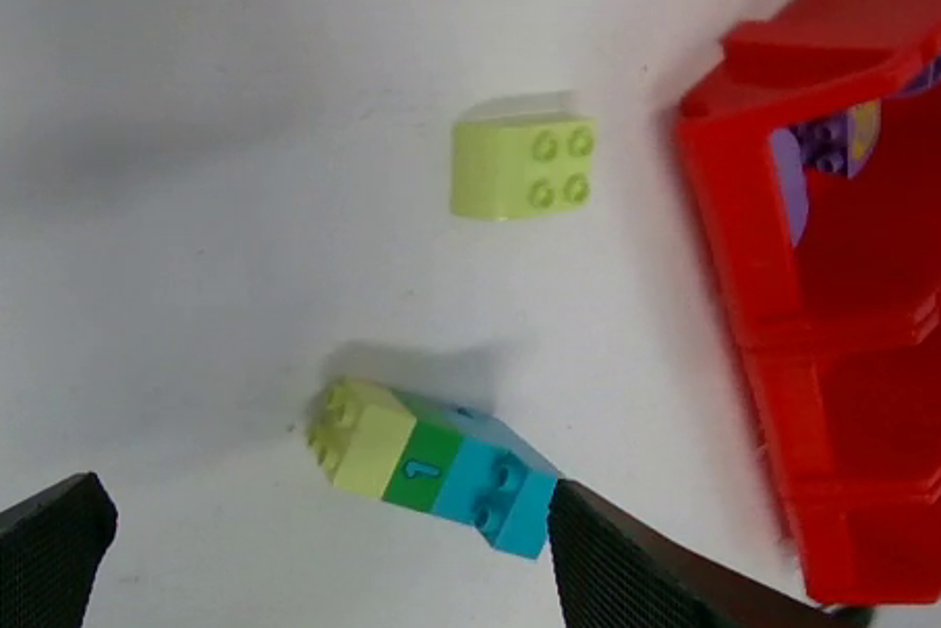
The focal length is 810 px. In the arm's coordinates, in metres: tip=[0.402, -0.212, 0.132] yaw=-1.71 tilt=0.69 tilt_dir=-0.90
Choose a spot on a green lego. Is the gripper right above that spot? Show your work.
Green lego: at (521, 164)
Where the gripper would land: (139, 311)
Offset right in the picture ≈ 0.128 m
Offset up in the picture ≈ 0.039 m
Picture right, in the arm's axes = (cos(yaw), sin(yaw)) = (cos(-1.71), sin(-1.71)) = (-0.139, -0.990)
Picture up, in the arm's axes = (-sin(yaw), cos(yaw)) = (0.990, -0.139)
Move = offset right × picture right + offset up × picture up = 0.128 × (-0.139, -0.990) + 0.039 × (0.990, -0.139) = (0.021, -0.132) m
New position = tip + move = (0.402, -0.212) + (0.021, -0.132) = (0.423, -0.344) m
Length of the move = √(0.021² + (-0.132)²) = 0.134 m
Lined up (within 0.02 m)? 0.134 ≥ 0.02, so no
